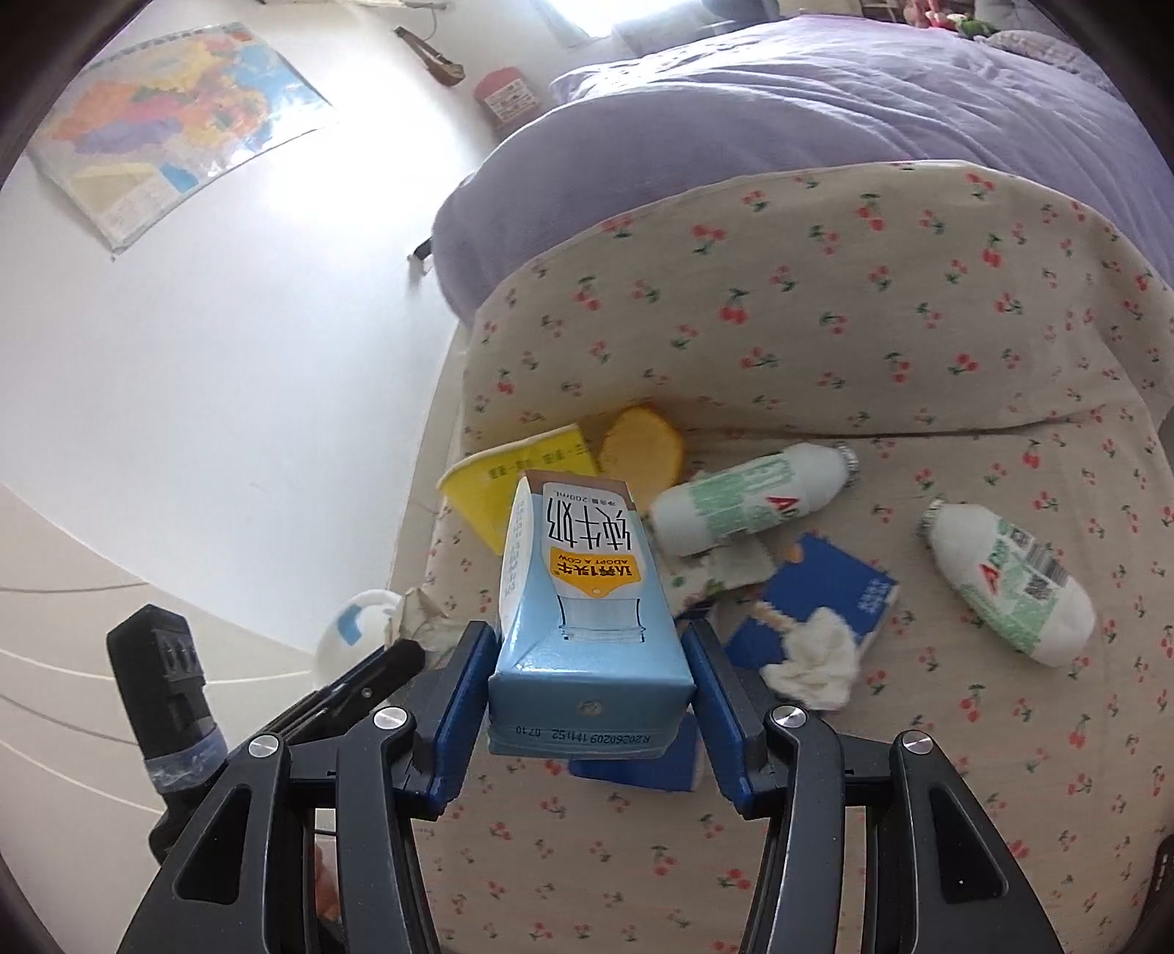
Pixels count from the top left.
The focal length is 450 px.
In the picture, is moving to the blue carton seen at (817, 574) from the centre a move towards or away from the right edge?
Towards
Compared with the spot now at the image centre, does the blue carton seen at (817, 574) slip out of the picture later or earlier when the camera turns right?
Later
